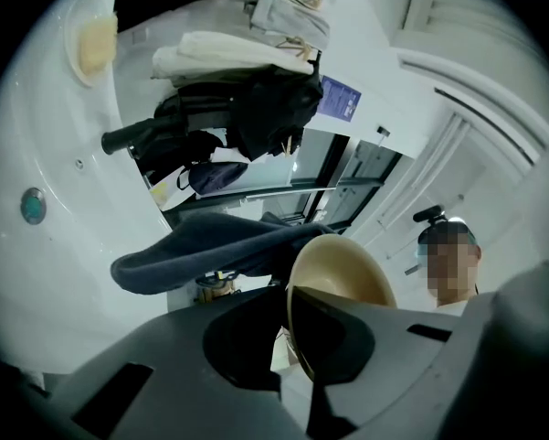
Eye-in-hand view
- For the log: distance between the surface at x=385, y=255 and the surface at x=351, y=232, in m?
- Just about 1.39 m.
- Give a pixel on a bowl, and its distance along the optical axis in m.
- x=337, y=285, 0.13 m
